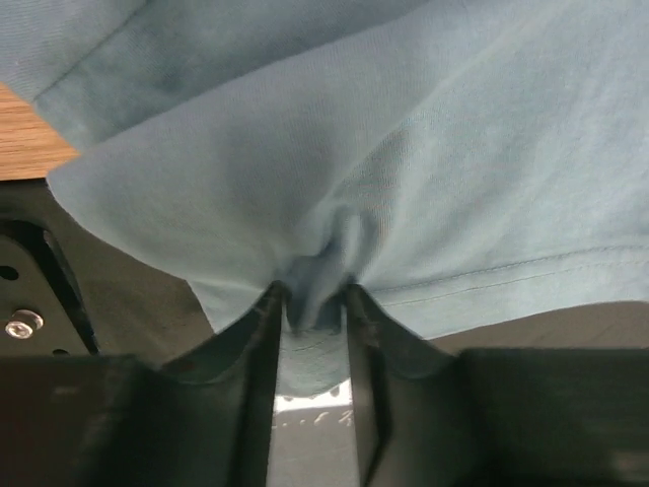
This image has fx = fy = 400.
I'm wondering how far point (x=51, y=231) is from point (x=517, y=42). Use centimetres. 15.2 cm
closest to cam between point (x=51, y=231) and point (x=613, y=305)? Point (x=51, y=231)
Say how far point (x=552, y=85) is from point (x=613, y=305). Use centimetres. 10.7 cm
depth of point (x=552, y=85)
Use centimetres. 11.4 cm
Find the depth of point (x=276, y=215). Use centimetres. 11.9 cm
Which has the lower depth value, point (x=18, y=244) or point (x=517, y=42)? Point (x=517, y=42)
